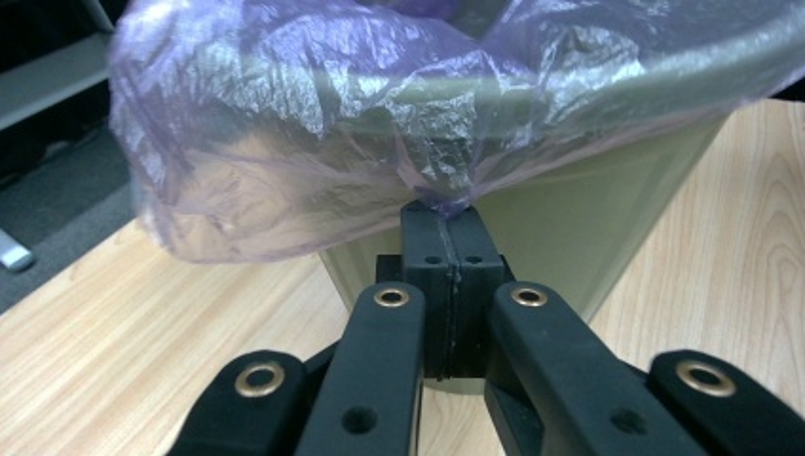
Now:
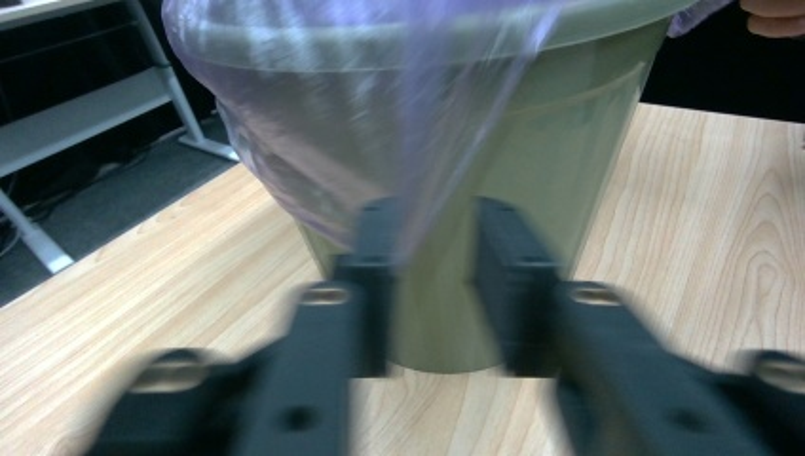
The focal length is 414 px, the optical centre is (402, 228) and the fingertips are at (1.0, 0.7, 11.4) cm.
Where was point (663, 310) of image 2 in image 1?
[691, 313]
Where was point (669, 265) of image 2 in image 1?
[690, 263]
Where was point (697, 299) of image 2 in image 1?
[723, 299]
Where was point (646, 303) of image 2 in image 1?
[673, 306]
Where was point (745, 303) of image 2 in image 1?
[770, 301]
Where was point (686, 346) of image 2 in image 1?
[718, 351]
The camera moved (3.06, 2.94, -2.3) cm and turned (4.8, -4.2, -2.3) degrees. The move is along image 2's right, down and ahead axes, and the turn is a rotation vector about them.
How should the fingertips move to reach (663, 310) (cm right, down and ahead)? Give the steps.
In image 1: (691, 313)
Lens distortion: small
With the camera's turn undone = (691, 313) rotated by (-4.8, 4.2, 2.3) degrees = (741, 369)
Shift in x = 741 - 663 = 78 px
Pixels from centre = 741 - 402 = 339 px
Depth = (focal length * move right - pixels from centre * move ahead) / shift = (414 * 3.06 - 339 * (-2.3)) / 78 = (1266.84 - (-779.7)) / 78 = 2046.54 / 78 = 26.2 cm
Right of the camera: about 16.7 cm
Down from the camera: about 5.3 cm
Offset = (right, down, depth) - fingertips = (16.7, 5.3, 26.2) - (1.0, 0.7, 11.4) = (15.7, 4.6, 14.8) cm
Would closing now pinch that exact spot? no
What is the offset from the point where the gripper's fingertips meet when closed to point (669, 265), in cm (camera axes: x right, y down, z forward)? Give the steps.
In image 1: (690, 263)
Lens distortion: small
With the camera's turn undone = (690, 263) rotated by (-4.8, 4.2, 2.3) degrees = (739, 314)
Shift in x = 739 - 669 = 70 px
Pixels from centre = 739 - 402 = 337 px
Depth = (focal length * move right - pixels from centre * move ahead) / shift = (414 * 3.06 - 337 * (-2.3)) / 70 = (1266.84 - (-775.1)) / 70 = 2041.94 / 70 = 29.2 cm
Right of the camera: about 19.1 cm
Down from the camera: about 2.6 cm
Offset = (right, down, depth) - fingertips = (19.1, 2.6, 29.2) - (1.0, 0.7, 11.4) = (18.1, 1.9, 17.8) cm
Would closing now pinch that exact spot? no
